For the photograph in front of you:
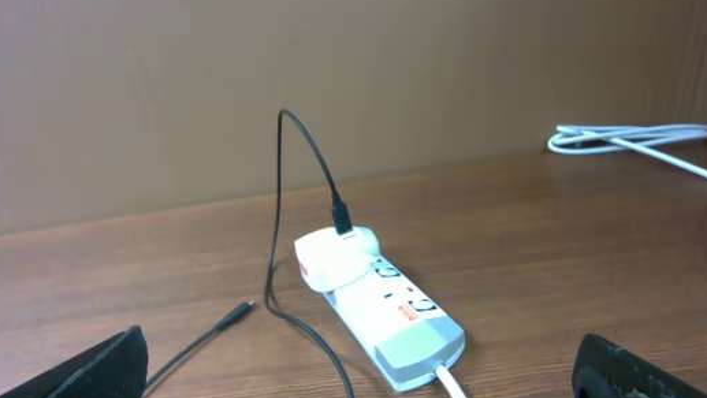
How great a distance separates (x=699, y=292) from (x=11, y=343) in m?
0.602

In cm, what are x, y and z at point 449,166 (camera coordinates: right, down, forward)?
(13.8, -4.8, 63.9)

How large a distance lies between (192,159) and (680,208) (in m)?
0.592

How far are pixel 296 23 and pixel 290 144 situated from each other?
0.158 m

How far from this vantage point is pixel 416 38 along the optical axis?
1.851ft

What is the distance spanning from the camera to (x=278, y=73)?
573 mm

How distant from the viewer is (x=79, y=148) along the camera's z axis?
1.968 feet

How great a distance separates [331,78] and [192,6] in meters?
0.188

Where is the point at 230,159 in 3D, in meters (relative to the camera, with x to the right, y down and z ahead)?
(-0.171, -0.055, 0.620)

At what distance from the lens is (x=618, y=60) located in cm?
59.2

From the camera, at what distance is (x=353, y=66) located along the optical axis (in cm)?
57.4

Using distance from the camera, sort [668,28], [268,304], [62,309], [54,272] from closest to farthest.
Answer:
1. [268,304]
2. [62,309]
3. [54,272]
4. [668,28]

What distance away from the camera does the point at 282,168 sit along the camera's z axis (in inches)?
24.87

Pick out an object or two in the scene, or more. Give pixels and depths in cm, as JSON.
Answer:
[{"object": "socket", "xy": [379, 308], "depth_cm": 34.8}]

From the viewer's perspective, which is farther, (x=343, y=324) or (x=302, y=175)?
(x=302, y=175)

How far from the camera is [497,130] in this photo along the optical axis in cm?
62.7

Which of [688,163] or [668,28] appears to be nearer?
[688,163]

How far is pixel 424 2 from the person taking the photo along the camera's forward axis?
54.5cm
